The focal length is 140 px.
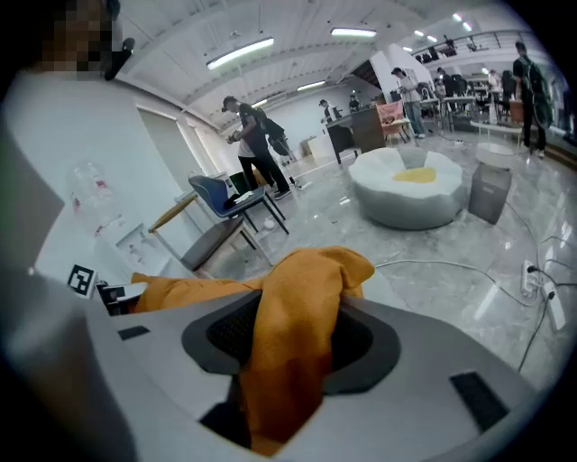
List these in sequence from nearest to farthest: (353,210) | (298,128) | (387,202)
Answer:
(387,202)
(353,210)
(298,128)

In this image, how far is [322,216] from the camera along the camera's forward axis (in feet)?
3.816

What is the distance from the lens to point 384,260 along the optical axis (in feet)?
1.966

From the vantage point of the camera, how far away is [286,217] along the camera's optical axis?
1.428 metres

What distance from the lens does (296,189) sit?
2.058m

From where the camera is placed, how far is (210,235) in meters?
0.728

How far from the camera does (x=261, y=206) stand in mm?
2122

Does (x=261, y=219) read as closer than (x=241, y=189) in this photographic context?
Yes

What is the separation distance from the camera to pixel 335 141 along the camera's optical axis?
2034 mm

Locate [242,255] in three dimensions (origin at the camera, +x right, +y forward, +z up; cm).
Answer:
(-43.2, 116.6, -25.1)

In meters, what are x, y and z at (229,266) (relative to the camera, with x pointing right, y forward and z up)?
(-0.545, 1.135, -0.348)

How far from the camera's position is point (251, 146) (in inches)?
66.82

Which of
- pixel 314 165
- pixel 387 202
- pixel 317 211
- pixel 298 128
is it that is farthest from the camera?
pixel 298 128

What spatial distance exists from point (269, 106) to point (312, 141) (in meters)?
2.089

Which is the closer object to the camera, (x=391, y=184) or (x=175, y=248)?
(x=391, y=184)

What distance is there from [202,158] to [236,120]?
8.815ft

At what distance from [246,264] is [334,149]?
2.271 m

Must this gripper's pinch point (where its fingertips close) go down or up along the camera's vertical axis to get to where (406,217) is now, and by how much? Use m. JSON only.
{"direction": "up", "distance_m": 0.110}

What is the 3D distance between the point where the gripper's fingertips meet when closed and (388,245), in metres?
0.763

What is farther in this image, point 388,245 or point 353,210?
point 353,210

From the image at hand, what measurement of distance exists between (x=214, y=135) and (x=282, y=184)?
13.453ft

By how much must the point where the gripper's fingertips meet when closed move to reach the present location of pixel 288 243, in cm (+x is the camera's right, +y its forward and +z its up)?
(-0.5, 95.4, -6.8)

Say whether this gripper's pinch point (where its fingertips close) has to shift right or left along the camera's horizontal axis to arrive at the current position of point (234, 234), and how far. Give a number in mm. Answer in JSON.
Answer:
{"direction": "left", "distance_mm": 282}

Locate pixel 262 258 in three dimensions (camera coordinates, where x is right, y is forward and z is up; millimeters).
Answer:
(-216, 1038, -241)

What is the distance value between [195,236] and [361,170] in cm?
176.8

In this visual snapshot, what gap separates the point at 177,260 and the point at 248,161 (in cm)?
193.0

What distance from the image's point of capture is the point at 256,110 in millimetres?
1437
